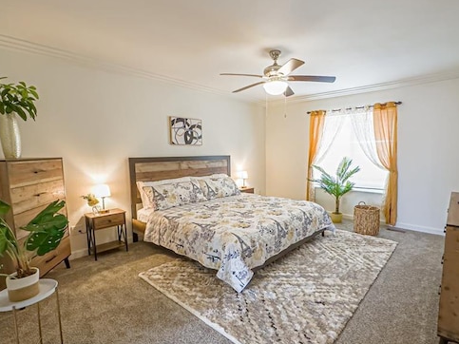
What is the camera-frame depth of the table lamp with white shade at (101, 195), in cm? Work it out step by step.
Edge pixels: (100, 183), (105, 210)
Real span across the line of sight ≈ 35.9 cm
Span in the image = √((105 − 100)² + (210 − 183)²) = 27 px
Focal length ≈ 250 px
Distance from the camera = focal length × real span ÷ span in the image = 250 × 35.9 ÷ 27 = 332.4 cm
